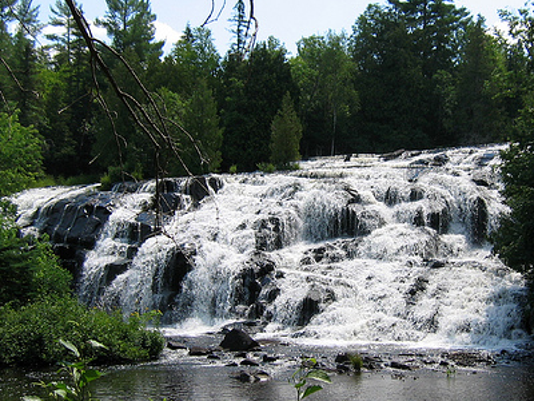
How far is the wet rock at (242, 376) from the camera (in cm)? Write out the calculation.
Edge pixels: (237, 373), (253, 381)
Actual span ≈ 33.9 cm
Span in pixels = √((253 − 237)² + (381 − 373)²) = 18 px
Focal length ≈ 640 px
Depth = focal length × actual span / span in pixels = 640 × 33.9 / 18 = 1205.3 cm
